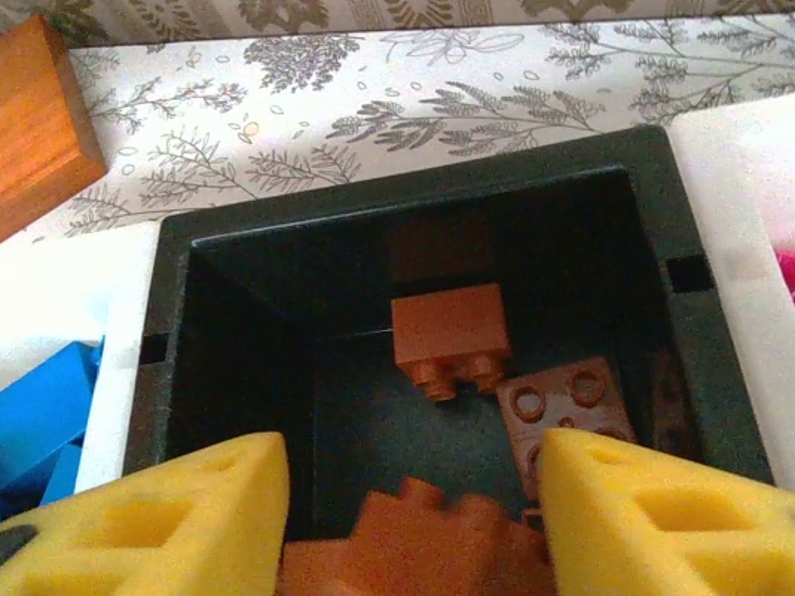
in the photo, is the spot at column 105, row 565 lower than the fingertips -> Yes
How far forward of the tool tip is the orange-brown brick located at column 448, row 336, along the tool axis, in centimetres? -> 6.4 cm
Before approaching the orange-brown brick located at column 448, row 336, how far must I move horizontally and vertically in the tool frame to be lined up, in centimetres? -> Right 1.1 cm and down 2.0 cm
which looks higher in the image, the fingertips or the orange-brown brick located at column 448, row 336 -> The orange-brown brick located at column 448, row 336
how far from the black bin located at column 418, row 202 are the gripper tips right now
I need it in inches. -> 2.2 in
